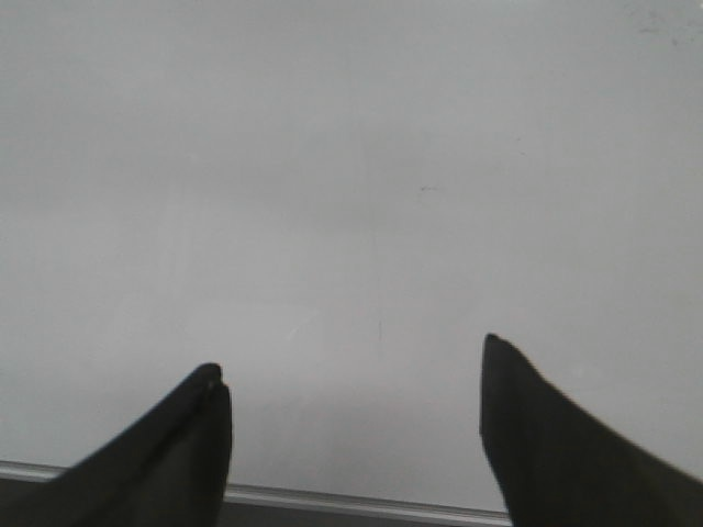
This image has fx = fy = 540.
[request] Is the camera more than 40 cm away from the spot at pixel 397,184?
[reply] No.
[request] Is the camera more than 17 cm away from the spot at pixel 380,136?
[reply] Yes.
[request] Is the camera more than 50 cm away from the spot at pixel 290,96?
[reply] No.
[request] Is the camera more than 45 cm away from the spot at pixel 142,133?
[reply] No.
